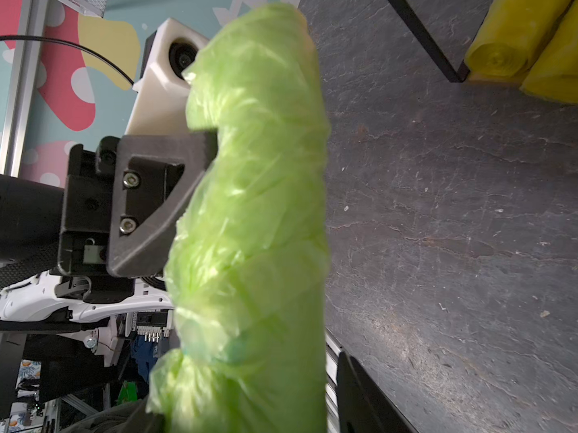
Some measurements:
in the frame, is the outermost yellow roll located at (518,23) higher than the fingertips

yes

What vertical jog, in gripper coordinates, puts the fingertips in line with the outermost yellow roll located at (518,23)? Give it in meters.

0.130 up

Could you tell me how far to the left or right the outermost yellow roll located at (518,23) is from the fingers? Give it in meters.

0.212 right

